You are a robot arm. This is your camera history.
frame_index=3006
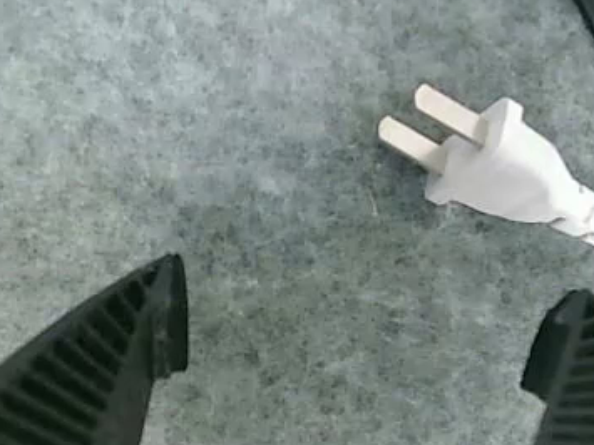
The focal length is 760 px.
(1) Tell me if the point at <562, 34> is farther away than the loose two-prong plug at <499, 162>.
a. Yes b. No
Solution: a.
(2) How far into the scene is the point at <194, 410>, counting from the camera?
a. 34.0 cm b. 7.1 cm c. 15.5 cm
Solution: c.
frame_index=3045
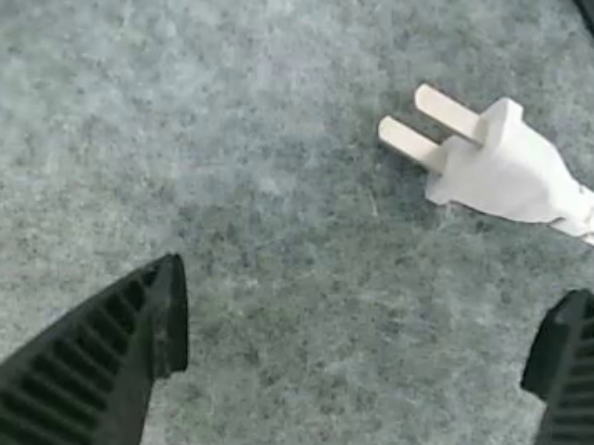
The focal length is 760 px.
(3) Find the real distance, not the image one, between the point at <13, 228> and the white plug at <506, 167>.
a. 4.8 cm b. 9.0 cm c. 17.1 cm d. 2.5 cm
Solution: b.
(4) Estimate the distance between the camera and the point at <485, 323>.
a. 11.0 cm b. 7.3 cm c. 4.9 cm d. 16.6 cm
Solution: d.
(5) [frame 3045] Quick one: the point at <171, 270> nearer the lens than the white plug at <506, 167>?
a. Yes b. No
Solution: a.
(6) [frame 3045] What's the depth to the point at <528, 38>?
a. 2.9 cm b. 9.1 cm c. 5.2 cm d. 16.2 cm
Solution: d.
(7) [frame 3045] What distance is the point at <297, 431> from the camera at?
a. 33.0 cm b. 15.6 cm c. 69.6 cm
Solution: b.
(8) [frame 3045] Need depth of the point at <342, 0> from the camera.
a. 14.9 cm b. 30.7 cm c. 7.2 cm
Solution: a.
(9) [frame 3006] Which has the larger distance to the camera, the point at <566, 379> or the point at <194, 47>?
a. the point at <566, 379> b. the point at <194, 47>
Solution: b.
